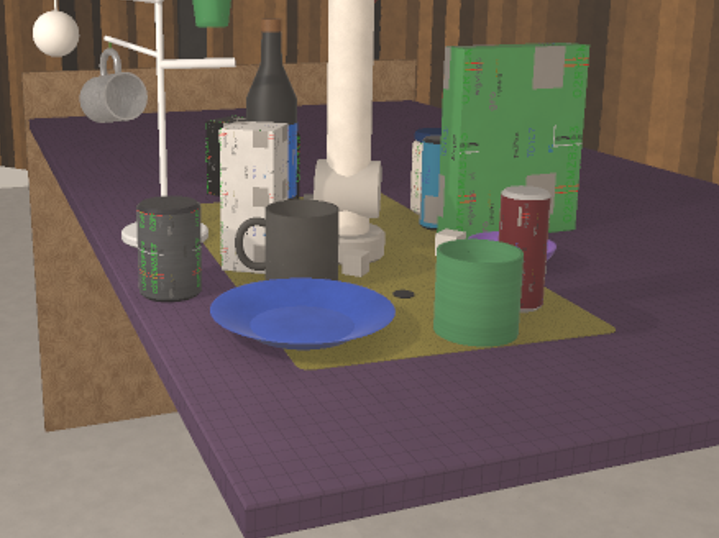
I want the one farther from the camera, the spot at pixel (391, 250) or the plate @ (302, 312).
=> the spot at pixel (391, 250)
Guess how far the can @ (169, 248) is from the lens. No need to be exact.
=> 1023 mm
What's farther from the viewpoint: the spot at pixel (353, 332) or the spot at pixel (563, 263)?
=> the spot at pixel (563, 263)
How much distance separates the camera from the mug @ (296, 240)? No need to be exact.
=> 1056 mm
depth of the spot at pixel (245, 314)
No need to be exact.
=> 996 mm
